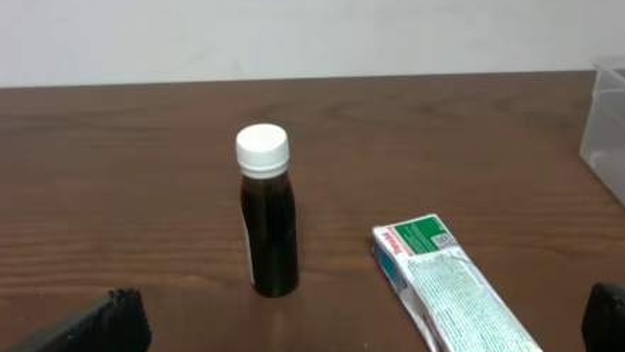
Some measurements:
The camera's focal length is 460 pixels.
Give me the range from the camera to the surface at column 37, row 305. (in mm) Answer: 321
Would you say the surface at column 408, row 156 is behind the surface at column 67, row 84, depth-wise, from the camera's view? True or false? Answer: false
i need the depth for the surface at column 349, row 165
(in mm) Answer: 439
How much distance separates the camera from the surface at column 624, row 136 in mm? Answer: 361
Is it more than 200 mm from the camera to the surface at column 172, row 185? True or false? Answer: true
